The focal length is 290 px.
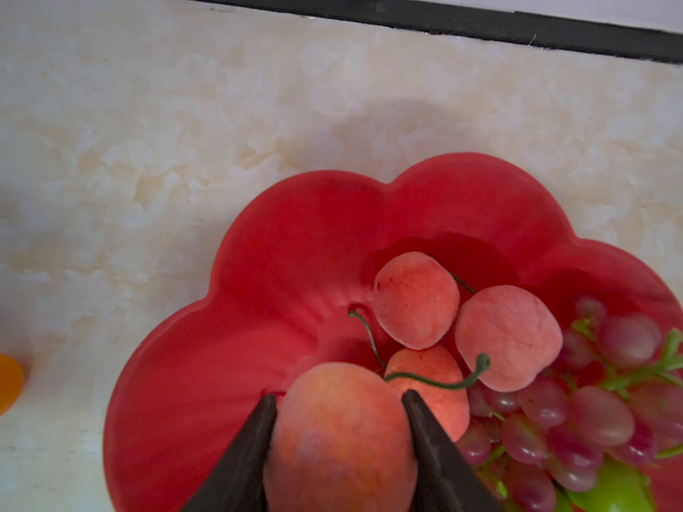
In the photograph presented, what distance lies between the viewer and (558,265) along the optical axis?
13.6 centimetres

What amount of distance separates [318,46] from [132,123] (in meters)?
0.124

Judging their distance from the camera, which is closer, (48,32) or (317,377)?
(317,377)

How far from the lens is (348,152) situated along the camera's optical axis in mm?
177

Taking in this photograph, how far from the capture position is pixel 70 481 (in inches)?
6.14

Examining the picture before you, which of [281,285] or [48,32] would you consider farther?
[48,32]

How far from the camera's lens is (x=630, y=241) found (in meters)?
0.183

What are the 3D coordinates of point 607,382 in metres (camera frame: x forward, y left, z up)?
(0.125, -0.113, -0.050)

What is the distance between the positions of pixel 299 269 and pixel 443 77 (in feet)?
0.495

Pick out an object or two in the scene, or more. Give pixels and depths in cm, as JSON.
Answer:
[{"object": "red flower-shaped fruit bowl", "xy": [295, 248], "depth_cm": 13.4}]

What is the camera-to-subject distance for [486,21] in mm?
206

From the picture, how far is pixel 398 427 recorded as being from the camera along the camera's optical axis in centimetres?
7.6

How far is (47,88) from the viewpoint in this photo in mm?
169

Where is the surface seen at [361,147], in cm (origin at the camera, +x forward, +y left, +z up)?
(17.8, -1.3, 6.4)

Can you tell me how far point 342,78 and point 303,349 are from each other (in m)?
0.158

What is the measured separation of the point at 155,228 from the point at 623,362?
0.771 ft

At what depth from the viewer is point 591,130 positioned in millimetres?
188

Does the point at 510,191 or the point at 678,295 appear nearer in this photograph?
the point at 510,191
